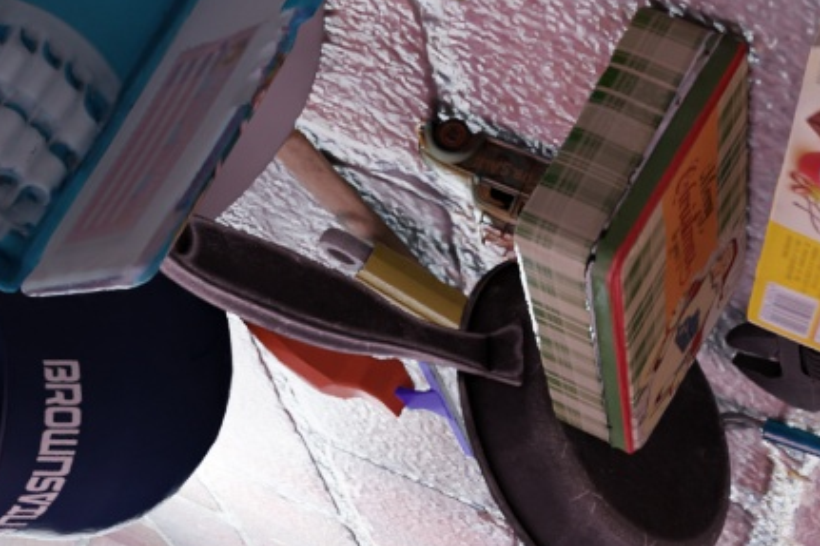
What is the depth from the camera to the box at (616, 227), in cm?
71.9
